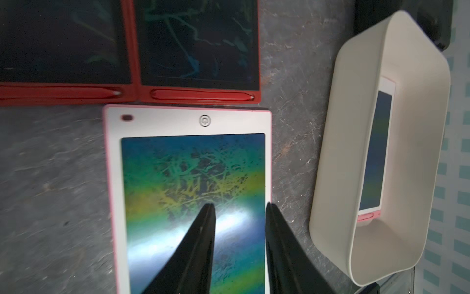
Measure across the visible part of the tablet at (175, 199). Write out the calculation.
True size ≈ 19.2 cm
Opposite edges: (110, 199), (270, 199)
Size in the image = 270 - 110 = 160 px
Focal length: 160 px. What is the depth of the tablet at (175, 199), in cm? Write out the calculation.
Distance from the camera = focal length * true size / size in the image = 160 * 19.2 / 160 = 19.2 cm
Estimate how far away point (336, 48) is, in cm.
31.8
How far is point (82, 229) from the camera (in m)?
0.148
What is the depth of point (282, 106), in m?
0.257
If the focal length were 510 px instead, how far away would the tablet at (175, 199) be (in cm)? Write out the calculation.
Distance from the camera = focal length * true size / size in the image = 510 * 19.2 / 160 = 61.2 cm
